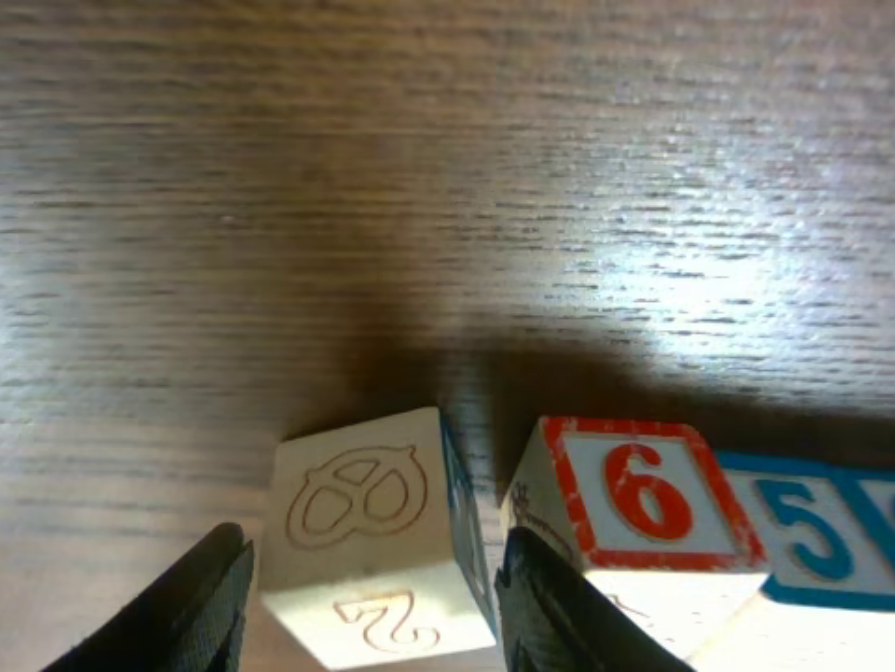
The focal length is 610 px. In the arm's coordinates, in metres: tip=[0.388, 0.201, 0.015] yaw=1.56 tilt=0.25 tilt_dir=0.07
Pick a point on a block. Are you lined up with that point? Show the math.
Block: at (619, 488)
Where the gripper would land: (370, 556)
Error right in the picture ≈ 0.039 m
Error up in the picture ≈ 0.008 m
Picture right, in the arm's axes = (cos(yaw), sin(yaw)) = (cos(1.56), sin(1.56)) = (0.011, 1.000)
Picture up, in the arm's axes = (-sin(yaw), cos(yaw)) = (-1.000, 0.011)
Move = error right × picture right + error up × picture up = 0.039 × (0.011, 1.000) + 0.008 × (-1.000, 0.011) = (-0.008, 0.039) m
Goal = tip + move = (0.388, 0.201) + (-0.008, 0.039) = (0.380, 0.240) m
Distance to move = √((-0.008)² + 0.039²) = 0.040 m
Lined up (within 0.02 m)? 0.040 ≥ 0.02, so no
